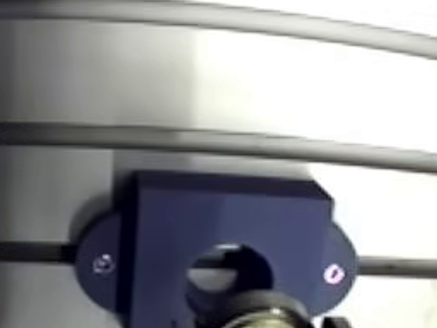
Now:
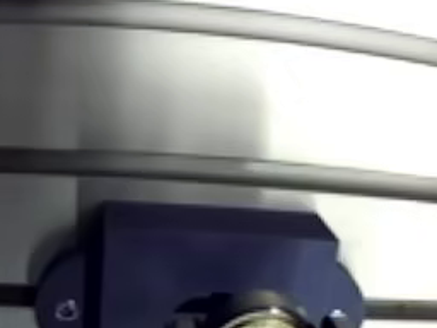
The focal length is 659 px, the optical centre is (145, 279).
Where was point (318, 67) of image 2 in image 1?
[315, 57]
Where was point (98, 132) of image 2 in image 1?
[131, 111]
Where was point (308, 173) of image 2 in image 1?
[307, 146]
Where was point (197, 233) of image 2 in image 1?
[217, 193]
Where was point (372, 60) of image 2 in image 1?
[361, 51]
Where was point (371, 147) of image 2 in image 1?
[361, 124]
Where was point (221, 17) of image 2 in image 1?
[234, 16]
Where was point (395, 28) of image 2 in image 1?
[380, 24]
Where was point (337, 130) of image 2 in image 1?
[332, 110]
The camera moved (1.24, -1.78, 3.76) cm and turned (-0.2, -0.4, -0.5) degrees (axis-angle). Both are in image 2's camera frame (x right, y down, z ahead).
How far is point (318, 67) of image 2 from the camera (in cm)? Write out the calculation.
Match in image 1: (315, 57)
Lens distortion: too large to triangulate
Depth ≈ 20.0 cm
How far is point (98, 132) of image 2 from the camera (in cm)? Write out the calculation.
Match in image 1: (131, 111)
Lens distortion: too large to triangulate
Depth ≈ 20.7 cm
